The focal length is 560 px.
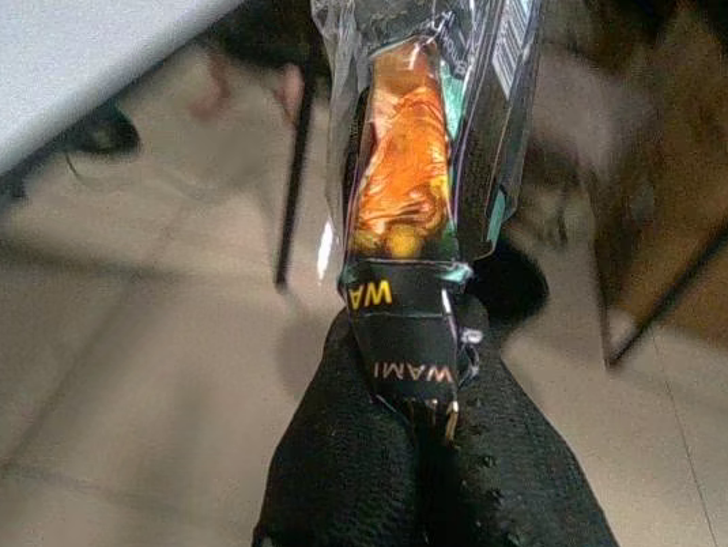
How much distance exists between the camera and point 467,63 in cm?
8.8

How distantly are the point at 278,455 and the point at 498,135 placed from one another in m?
0.058

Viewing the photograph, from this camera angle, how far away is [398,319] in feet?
0.213

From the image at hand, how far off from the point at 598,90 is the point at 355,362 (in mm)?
1058

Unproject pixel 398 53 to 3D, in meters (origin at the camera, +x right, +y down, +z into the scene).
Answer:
(0.005, -0.034, 0.087)

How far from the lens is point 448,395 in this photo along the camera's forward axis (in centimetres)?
6.2

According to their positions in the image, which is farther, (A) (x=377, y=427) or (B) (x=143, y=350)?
(B) (x=143, y=350)

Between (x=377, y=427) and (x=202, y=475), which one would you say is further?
(x=202, y=475)

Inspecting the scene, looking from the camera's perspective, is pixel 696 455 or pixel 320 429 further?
pixel 696 455

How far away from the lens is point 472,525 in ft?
0.182

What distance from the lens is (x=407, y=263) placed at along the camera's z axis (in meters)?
0.067

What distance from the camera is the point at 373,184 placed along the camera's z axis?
7.3 centimetres

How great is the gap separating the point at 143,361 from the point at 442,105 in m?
0.856

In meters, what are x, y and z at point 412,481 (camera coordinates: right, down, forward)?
(0.005, 0.022, 0.059)

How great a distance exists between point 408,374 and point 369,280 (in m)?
0.012

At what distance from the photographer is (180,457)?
77.7cm

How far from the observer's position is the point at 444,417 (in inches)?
2.43
